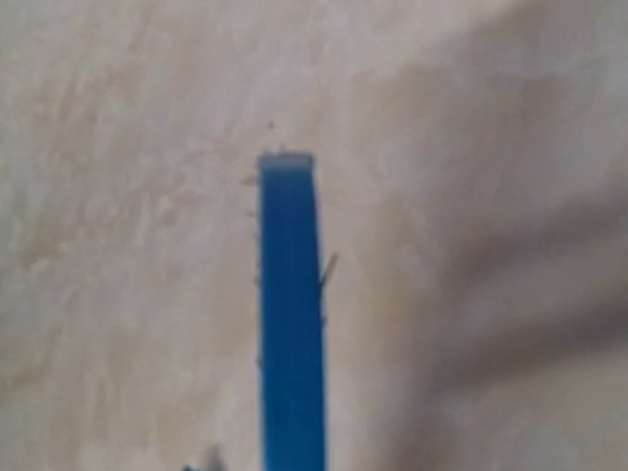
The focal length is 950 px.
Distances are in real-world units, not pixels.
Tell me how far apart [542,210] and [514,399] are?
1.54 inches

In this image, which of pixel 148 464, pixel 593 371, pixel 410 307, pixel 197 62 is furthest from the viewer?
pixel 197 62

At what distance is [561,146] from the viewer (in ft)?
0.637

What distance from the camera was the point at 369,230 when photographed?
23.2 cm

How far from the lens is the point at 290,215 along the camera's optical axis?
0.140m

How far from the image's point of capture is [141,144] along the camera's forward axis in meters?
0.328

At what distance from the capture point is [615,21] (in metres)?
0.189

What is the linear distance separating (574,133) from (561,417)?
5.8 centimetres

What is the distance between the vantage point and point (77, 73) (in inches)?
14.96

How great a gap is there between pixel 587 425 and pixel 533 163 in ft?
0.184

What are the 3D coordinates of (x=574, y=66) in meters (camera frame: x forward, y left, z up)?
(0.195, -0.055, 0.035)

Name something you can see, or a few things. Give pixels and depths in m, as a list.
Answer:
- brush (292, 346): 0.138 m

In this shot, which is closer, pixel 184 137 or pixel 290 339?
pixel 290 339

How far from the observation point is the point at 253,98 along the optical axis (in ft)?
0.924

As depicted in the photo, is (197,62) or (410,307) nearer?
(410,307)

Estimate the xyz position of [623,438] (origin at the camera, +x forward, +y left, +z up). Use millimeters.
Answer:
(170, -57, -37)

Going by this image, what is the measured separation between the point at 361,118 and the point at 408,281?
0.156 feet

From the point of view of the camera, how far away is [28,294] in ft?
1.232
